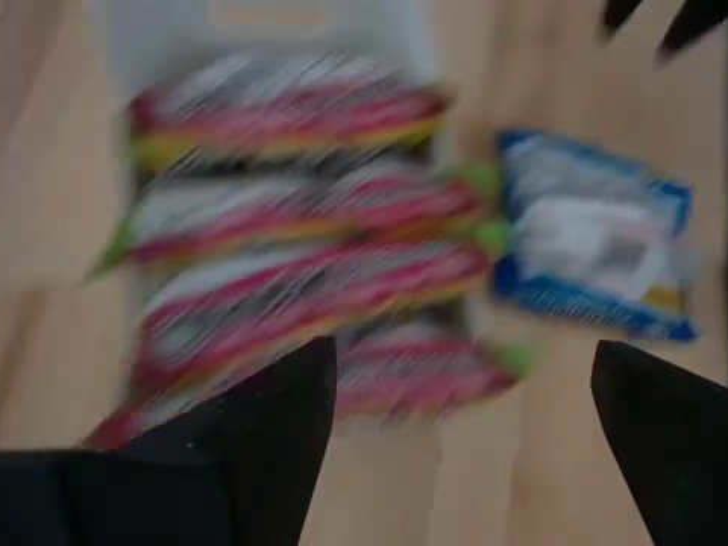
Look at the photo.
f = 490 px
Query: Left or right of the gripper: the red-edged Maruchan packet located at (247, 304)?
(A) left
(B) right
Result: A
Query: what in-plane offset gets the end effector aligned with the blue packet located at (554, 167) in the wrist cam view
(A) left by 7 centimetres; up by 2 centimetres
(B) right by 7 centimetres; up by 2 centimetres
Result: B
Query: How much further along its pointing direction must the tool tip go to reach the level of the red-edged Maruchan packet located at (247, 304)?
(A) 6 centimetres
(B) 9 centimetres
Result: A
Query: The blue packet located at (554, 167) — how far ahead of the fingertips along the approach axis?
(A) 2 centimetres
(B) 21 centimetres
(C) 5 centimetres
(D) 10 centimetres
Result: B
